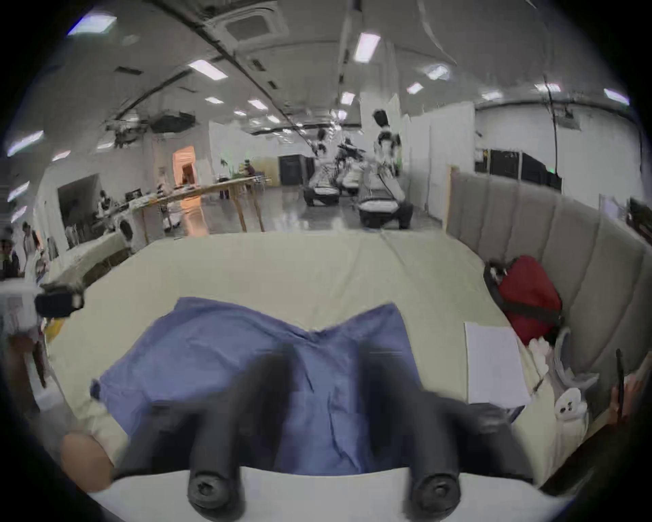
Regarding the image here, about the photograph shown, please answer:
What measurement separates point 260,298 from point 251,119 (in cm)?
855.5

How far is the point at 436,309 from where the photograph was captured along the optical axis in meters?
0.45

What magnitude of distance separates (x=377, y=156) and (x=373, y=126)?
373.8 centimetres

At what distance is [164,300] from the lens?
1.624 feet

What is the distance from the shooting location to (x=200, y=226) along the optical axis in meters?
3.45

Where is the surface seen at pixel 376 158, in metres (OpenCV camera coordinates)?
(0.587, -1.210, 2.019)

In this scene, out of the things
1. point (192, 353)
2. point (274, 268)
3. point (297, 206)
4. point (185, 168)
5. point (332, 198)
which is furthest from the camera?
point (185, 168)

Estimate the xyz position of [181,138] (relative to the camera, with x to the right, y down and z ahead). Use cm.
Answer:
(-547.2, -462.7, 493.2)

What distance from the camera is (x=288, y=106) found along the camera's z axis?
20.320 ft

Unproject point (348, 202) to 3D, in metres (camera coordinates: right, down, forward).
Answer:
(0.510, -1.315, 4.176)

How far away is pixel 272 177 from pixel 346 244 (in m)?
7.67

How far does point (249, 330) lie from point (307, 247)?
1.652 ft

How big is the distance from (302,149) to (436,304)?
8.17 metres

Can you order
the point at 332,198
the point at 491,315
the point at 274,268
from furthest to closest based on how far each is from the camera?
the point at 332,198 > the point at 274,268 > the point at 491,315

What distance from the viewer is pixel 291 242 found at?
0.92 m

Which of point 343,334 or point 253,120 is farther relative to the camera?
point 253,120

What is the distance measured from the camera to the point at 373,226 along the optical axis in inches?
95.07

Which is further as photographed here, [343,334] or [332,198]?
[332,198]

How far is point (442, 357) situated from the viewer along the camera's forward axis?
321mm

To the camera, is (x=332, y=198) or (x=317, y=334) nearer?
(x=317, y=334)

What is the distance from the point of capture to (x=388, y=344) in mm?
363

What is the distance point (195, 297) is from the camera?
1.709 ft

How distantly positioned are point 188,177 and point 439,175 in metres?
7.98
